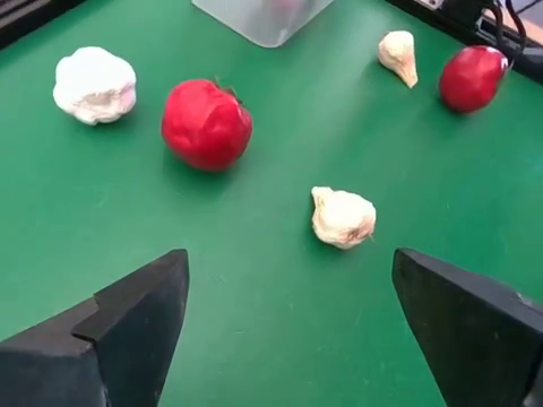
If the white garlic-like bulb at (93,92) were turned to face the small white garlic bulb at (397,60), would it be facing to the left or right in the photo?
=> right
Suppose a robot must pull the small white garlic bulb at (397,60), not push it, so it lines up with the image centre. Which side of the small white garlic bulb at (397,60) should the gripper hold, right or left?
=> left
